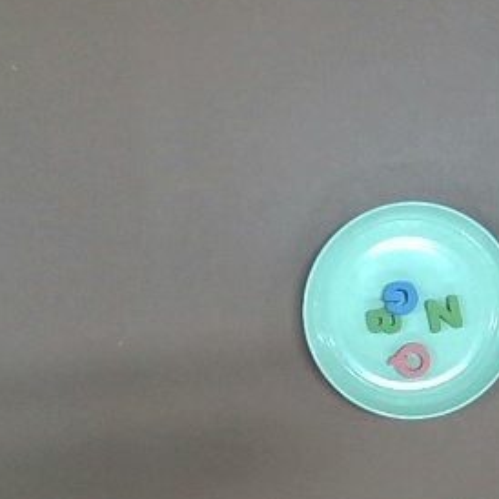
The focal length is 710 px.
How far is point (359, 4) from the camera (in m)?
0.658
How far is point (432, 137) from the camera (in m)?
0.660
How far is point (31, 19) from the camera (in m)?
0.666
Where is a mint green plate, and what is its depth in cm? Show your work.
Position in the image: (410, 295)
Endpoints: (336, 234), (489, 387)
Size in pixels = sqrt((489 - 336)^2 + (387 - 234)^2) = 216 px
True size ≈ 19.7 cm
Distance = focal length * true size / size in pixels = 710 * 19.7 / 216 = 64.8 cm
